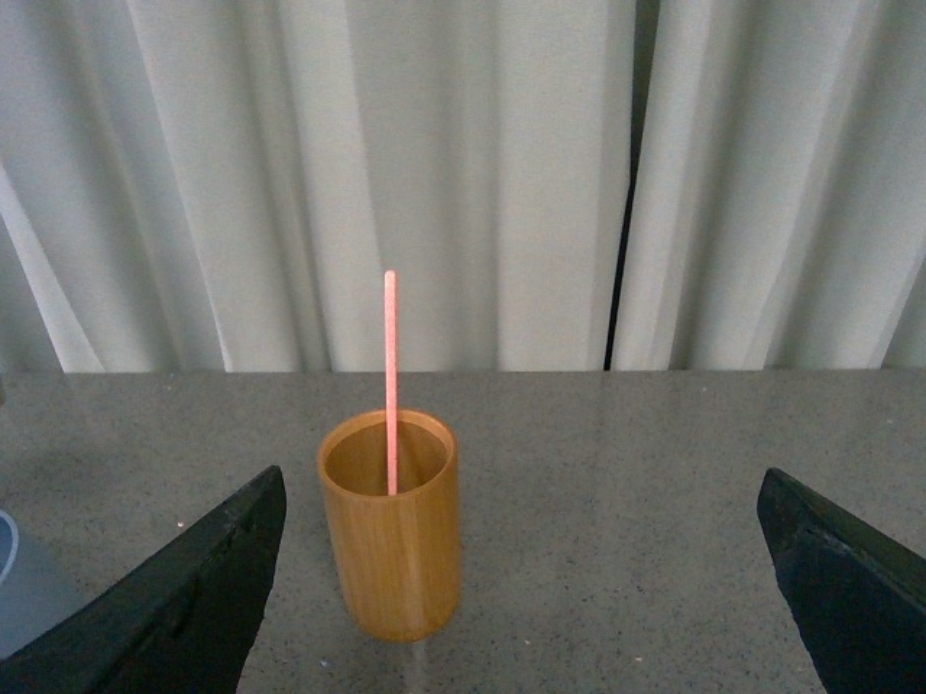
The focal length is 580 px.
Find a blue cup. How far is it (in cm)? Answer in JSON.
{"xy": [22, 594], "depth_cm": 28.8}
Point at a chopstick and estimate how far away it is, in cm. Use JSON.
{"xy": [389, 375], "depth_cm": 35.7}
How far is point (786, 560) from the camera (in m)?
0.092
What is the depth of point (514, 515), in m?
0.461
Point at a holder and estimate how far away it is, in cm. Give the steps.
Pixel: (389, 555)
Endpoints: (329, 528), (458, 523)
Span in the image = sqrt((458 - 329)^2 + (528 - 523)^2) = 129 px
True span: about 7.5 cm
Depth = focal length * true span / span in the image = 580 * 7.5 / 129 = 33.7 cm
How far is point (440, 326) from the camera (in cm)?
64.4
